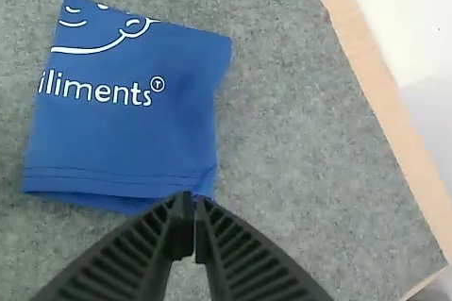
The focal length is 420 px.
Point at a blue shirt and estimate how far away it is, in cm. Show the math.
Position in the image: (122, 139)
Edge pixels: (111, 210), (148, 18)
Size in the image = √((148 - 111)² + (210 - 18)²) = 196 px
Actual size ≈ 15.5 cm
Distance from the camera = focal length · actual size / size in the image = 420 · 15.5 / 196 = 33.2 cm
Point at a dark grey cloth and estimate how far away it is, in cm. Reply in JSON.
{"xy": [310, 173], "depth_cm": 39.2}
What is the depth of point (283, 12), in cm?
43.5
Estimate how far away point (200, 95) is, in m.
0.340
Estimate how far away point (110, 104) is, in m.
0.314
